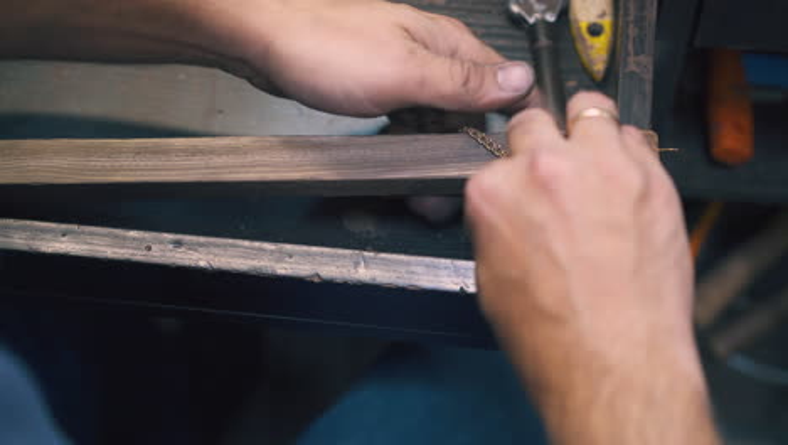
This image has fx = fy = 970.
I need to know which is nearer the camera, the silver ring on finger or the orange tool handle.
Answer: The silver ring on finger
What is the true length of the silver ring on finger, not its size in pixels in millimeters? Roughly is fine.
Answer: Roughly 22 millimetres
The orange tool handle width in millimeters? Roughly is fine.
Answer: Roughly 29 millimetres
